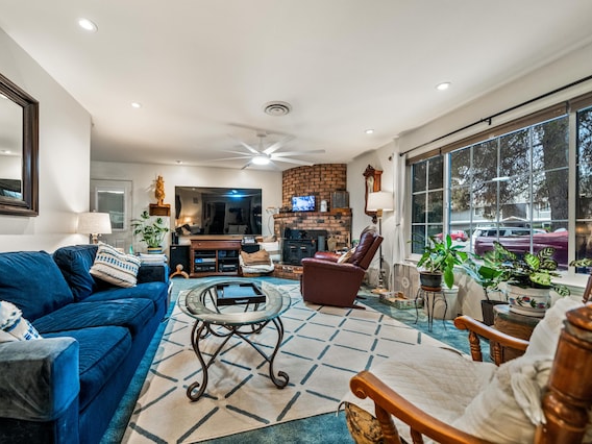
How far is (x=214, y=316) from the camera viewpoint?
5.28 feet

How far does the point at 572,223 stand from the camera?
2198mm

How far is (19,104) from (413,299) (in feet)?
14.7

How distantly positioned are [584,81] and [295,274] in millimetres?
4218

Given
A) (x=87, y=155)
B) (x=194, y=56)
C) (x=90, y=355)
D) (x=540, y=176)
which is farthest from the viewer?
(x=87, y=155)

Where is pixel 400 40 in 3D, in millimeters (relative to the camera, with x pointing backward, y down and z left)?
(-1919, -1287, -734)

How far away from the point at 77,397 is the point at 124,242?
489 centimetres

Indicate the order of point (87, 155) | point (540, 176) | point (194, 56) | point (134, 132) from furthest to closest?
point (134, 132) > point (87, 155) > point (540, 176) > point (194, 56)

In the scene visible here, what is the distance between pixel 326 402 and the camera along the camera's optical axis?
1571 mm

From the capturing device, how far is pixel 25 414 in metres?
0.84

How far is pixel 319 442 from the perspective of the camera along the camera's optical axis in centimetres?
128

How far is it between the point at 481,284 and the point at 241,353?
2.27 m

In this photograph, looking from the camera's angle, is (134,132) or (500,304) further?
(134,132)

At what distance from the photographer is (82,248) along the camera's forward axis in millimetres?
2357

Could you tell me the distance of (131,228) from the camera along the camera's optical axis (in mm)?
5184

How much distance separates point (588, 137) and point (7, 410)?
3.69m

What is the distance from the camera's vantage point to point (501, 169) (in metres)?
2.82

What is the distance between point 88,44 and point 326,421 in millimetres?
2933

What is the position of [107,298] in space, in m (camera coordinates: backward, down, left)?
(-2.04, 0.62, 1.51)

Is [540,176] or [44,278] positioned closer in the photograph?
[44,278]

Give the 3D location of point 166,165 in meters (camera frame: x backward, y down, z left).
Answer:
(-5.45, -1.20, 2.76)

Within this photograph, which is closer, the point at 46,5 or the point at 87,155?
the point at 46,5

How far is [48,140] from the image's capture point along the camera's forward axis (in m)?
2.25
